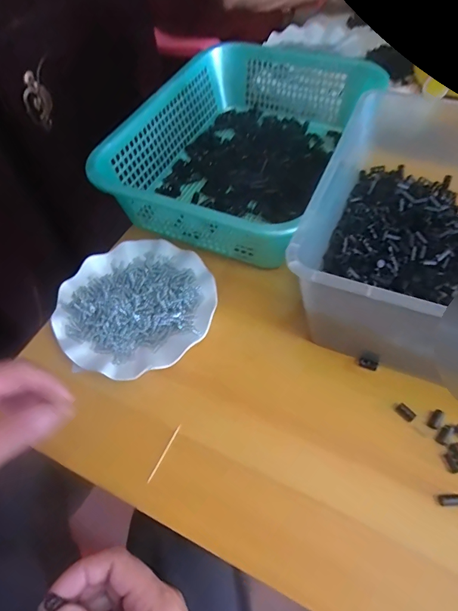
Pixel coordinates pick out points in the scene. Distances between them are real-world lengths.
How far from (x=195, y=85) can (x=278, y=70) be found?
0.14 meters

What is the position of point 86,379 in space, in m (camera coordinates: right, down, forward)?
(-0.155, 0.081, 0.451)

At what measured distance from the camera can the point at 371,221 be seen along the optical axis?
1.600 ft

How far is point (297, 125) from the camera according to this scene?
684 mm

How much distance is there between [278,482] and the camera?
38.1 centimetres

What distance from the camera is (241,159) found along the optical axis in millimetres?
630

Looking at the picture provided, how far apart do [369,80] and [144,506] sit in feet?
2.01

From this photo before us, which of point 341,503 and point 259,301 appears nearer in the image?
point 341,503

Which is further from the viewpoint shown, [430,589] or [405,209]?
[405,209]

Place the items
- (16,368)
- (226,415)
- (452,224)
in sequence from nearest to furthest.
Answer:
(16,368)
(226,415)
(452,224)

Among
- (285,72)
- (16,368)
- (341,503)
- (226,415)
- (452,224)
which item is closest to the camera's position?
(16,368)

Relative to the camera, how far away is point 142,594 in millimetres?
267

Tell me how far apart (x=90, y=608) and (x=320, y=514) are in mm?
195

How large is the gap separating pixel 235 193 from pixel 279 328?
23.1 centimetres

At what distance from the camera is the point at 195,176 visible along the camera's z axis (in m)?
0.62

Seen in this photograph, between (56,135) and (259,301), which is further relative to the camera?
(56,135)

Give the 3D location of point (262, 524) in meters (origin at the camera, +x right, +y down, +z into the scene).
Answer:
(0.029, 0.193, 0.364)

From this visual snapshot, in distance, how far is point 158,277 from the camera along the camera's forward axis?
0.50 metres

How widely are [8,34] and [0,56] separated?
0.03 m

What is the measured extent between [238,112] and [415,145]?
309 mm

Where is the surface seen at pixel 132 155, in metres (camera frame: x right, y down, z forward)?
(-0.133, -0.206, 0.569)

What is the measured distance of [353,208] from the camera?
0.49 metres

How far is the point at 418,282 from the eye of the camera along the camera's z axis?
472 millimetres
